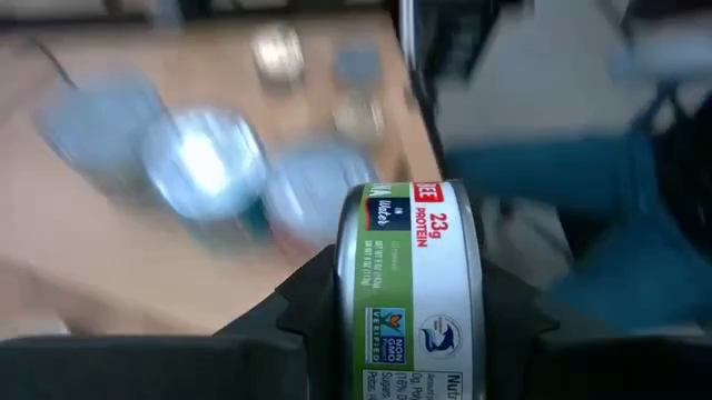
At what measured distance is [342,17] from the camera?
69.4cm

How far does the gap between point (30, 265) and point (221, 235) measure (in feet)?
0.565

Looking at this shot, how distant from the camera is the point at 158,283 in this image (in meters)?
0.309

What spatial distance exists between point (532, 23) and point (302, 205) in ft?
7.753

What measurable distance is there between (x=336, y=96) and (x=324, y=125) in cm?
6.4

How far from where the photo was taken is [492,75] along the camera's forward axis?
72.96 inches

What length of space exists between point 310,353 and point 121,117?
0.280 meters

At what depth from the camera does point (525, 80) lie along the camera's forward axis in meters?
1.861

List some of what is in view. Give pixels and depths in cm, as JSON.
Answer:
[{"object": "tin", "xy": [417, 291], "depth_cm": 8.0}]

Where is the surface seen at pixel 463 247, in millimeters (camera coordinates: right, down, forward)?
(24, 10, 84)

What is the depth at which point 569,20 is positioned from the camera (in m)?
2.128

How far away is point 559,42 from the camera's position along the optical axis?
6.647 ft

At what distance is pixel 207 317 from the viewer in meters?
0.302

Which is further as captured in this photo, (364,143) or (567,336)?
(364,143)

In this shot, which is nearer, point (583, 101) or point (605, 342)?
point (605, 342)

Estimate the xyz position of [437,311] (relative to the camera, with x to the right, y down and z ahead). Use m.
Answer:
(0.017, 0.023, 0.078)

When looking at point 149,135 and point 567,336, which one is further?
point 149,135

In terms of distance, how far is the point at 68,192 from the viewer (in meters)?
0.337
